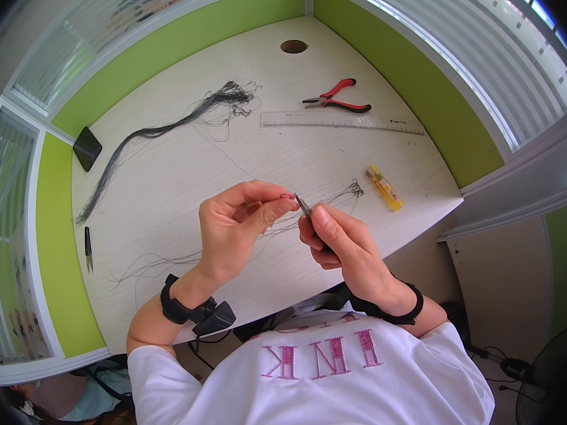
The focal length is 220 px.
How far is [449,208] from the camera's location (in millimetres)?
307

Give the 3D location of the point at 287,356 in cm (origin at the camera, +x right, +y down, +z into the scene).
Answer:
(0.6, 16.7, 21.3)

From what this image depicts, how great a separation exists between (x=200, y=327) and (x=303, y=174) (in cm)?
27.2

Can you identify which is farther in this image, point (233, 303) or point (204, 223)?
point (233, 303)

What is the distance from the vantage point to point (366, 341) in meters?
0.203

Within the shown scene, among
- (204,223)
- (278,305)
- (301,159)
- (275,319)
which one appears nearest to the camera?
(204,223)

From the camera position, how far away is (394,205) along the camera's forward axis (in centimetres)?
30.5

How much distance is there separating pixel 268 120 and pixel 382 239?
0.889 feet

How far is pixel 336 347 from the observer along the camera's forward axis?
0.211 metres

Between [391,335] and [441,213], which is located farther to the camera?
[441,213]

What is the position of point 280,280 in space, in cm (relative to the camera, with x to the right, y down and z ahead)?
(-0.4, 9.7, 30.4)

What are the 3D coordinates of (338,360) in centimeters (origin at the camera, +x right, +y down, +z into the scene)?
(6.2, 16.2, 19.3)

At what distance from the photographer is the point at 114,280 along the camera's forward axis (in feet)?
1.035

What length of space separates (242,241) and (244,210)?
0.148 feet

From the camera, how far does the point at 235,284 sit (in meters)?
0.305

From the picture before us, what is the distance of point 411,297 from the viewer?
21.1 centimetres

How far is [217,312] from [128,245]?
23.2cm

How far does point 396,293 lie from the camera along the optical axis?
19.2 cm

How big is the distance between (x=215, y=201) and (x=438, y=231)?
1.280 m

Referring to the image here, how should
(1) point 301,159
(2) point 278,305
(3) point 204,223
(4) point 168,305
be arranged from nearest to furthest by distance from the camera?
(3) point 204,223 → (4) point 168,305 → (2) point 278,305 → (1) point 301,159

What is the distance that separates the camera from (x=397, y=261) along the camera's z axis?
1.039 metres

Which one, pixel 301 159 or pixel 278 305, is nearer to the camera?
pixel 278 305

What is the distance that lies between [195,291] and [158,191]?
21.9cm
